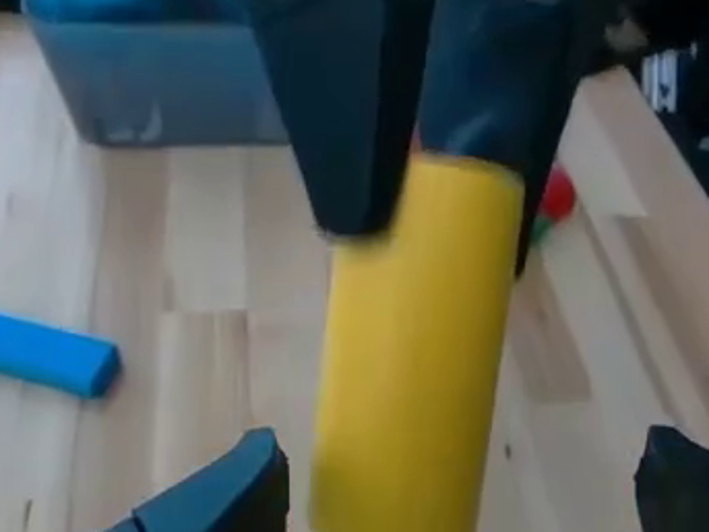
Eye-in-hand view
vertical error from the tool axis to the yellow cylinder at pixel (412,352), wrist view - up: 2.1 cm
